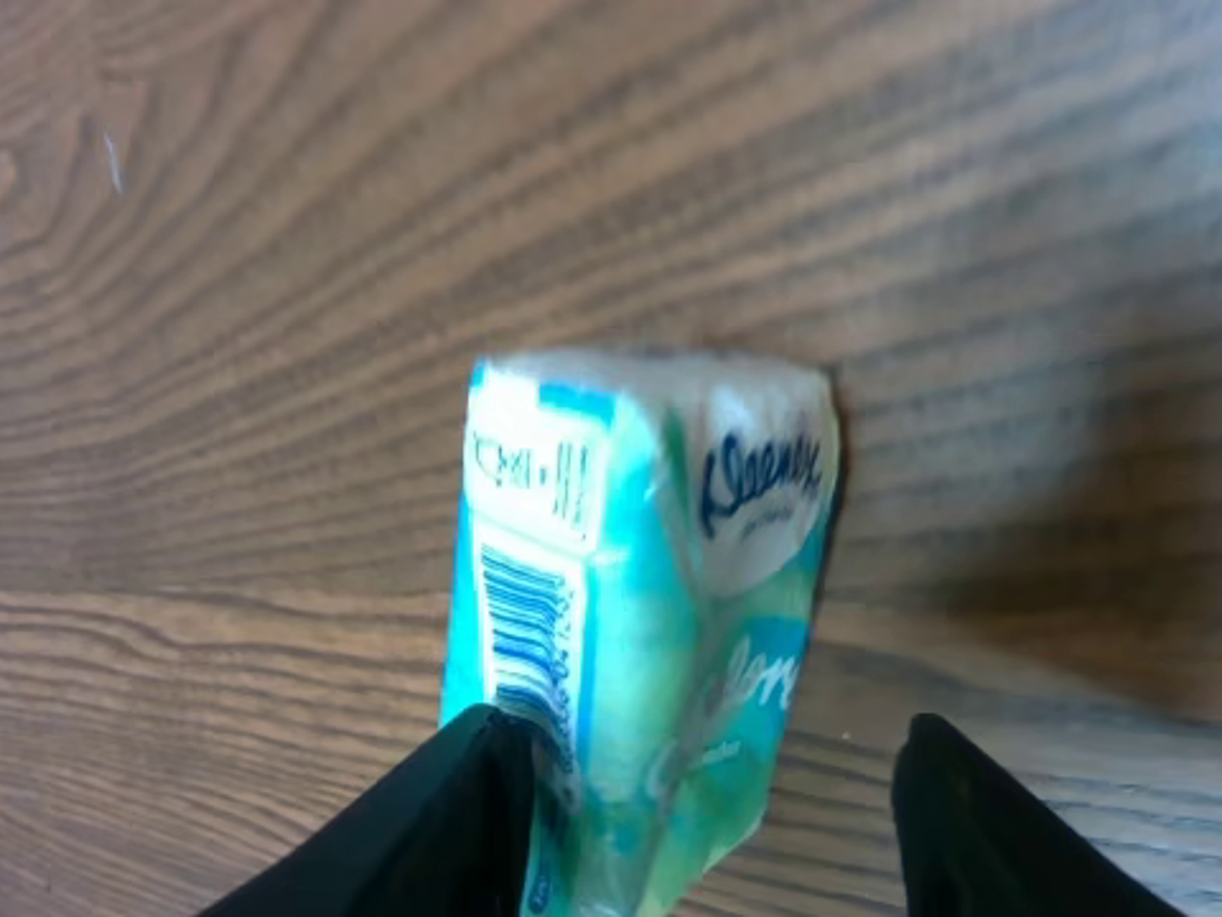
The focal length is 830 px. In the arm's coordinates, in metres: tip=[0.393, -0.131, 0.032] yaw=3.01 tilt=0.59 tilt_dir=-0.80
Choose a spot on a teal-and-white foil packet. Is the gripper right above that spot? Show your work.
Teal-and-white foil packet: at (647, 459)
Where the gripper would land: (697, 752)
Offset right in the image ≈ 0.001 m
Offset up in the image ≈ 0.035 m
Image right, in the arm's axes = (cos(yaw), sin(yaw)) = (cos(3.01), sin(3.01)) = (-0.991, 0.131)
Image up, in the arm's axes = (-sin(yaw), cos(yaw)) = (-0.131, -0.991)
Move = offset right × image right + offset up × image up = 0.001 × (-0.991, 0.131) + 0.035 × (-0.131, -0.991) = (-0.006, -0.035) m
Target = tip + move = (0.393, -0.131) + (-0.006, -0.035) = (0.387, -0.166) m
Distance to move = √((-0.006)² + (-0.035)²) = 0.036 m
Lined up (within 0.02 m)? 0.036 ≥ 0.02, so no
